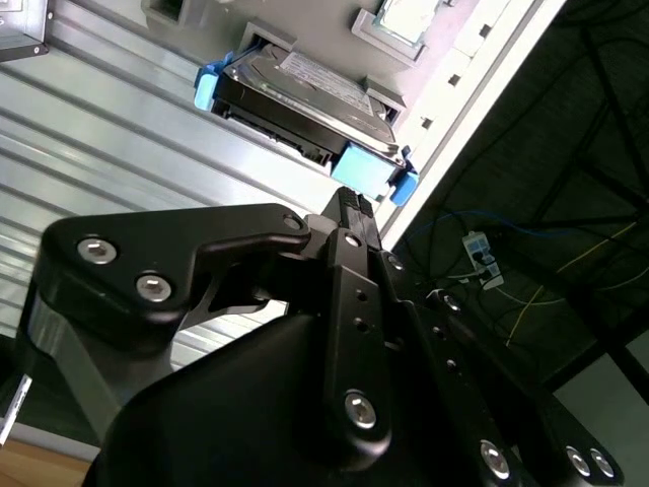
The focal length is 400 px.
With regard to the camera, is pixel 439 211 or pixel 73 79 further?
pixel 439 211

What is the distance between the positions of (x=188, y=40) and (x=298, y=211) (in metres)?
0.17

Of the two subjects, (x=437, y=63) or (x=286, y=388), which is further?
(x=437, y=63)

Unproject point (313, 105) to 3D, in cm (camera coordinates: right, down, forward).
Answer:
(-0.5, -6.7, 19.8)

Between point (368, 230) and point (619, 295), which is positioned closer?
point (368, 230)

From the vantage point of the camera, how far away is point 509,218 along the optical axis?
1.29 m

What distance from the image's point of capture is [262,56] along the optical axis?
229mm

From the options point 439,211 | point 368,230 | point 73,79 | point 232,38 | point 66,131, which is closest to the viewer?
point 368,230

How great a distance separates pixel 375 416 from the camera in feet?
0.21

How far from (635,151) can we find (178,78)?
3.458 ft

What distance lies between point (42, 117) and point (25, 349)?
1.159ft

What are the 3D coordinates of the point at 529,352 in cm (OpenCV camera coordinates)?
(79.2, 42.6, 152.6)

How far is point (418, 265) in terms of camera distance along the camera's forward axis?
1.41m

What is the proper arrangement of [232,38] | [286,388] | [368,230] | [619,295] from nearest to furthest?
[286,388]
[368,230]
[232,38]
[619,295]

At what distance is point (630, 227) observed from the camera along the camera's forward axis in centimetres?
124.9

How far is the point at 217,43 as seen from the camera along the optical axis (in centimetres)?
31.0

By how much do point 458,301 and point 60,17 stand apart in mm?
364

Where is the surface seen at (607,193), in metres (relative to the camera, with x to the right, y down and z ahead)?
(0.859, -0.145, 1.197)

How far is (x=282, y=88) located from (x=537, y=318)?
4.972ft

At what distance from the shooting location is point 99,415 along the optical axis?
6.6cm

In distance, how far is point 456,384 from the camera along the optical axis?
3.20 inches

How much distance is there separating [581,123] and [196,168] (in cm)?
116.1

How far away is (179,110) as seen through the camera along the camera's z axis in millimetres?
342
